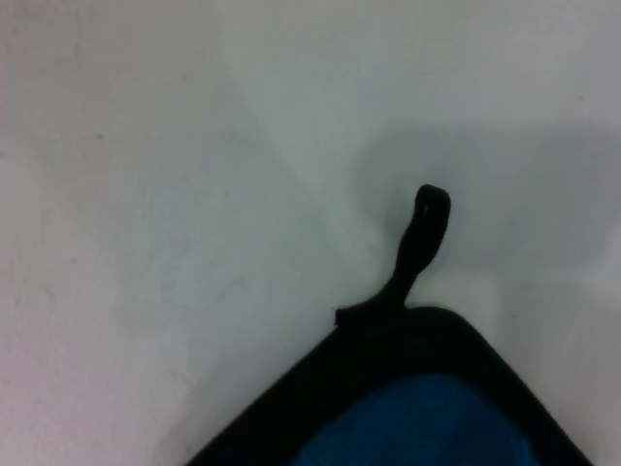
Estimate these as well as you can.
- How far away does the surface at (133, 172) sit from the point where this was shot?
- About 17.8 cm
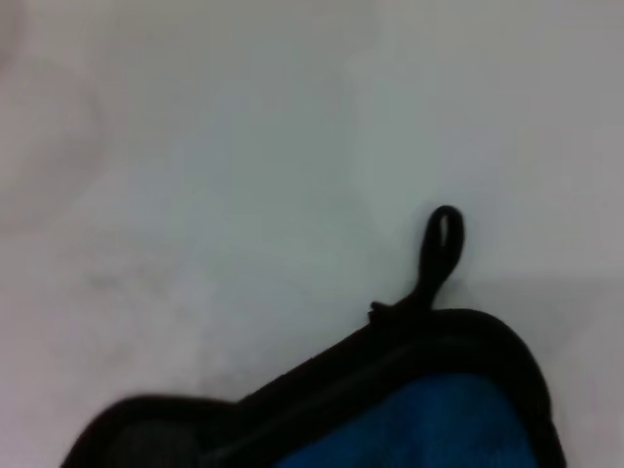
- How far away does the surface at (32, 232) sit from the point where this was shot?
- About 20.7 cm
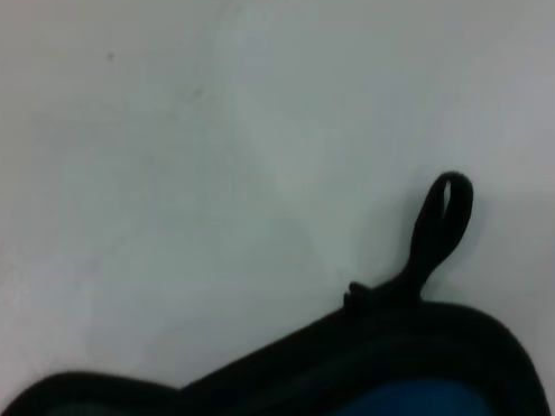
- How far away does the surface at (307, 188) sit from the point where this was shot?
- About 21.2 cm
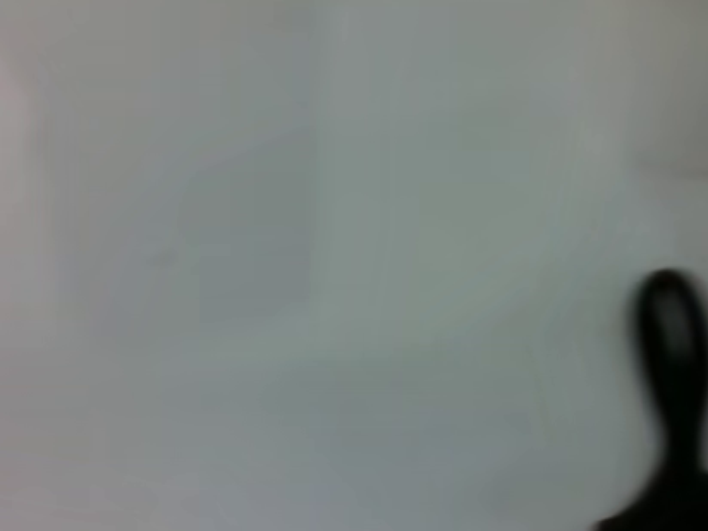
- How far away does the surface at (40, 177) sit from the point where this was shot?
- About 21.1 cm
